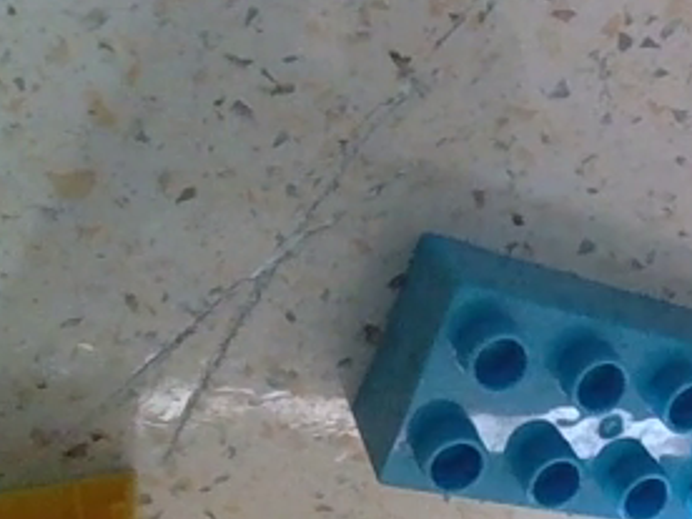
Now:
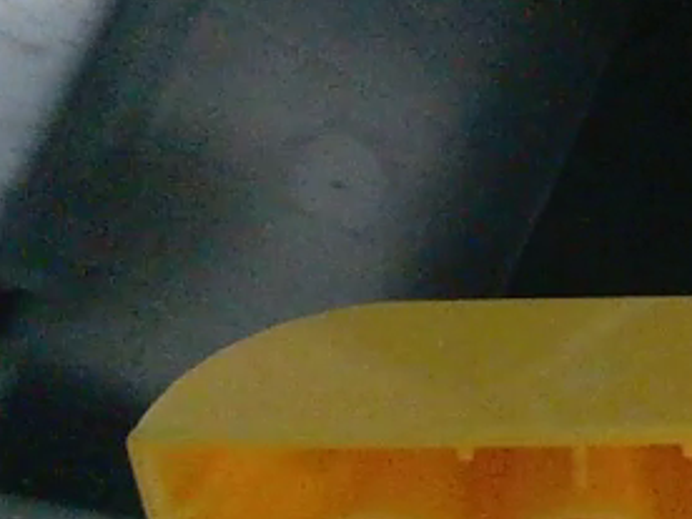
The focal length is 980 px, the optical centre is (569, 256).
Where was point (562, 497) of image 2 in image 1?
moved
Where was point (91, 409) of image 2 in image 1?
out of view
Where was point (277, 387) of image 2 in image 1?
moved
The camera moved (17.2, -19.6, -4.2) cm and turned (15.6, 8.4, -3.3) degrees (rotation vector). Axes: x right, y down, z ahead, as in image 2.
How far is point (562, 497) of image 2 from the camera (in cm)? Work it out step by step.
Same point in image 1: it moved, so can't triangulate
Estimated depth ≈ 7.1 cm
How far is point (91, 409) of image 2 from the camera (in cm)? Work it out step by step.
Same point in image 1: out of view, so can't triangulate
Estimated depth ≈ 20.1 cm
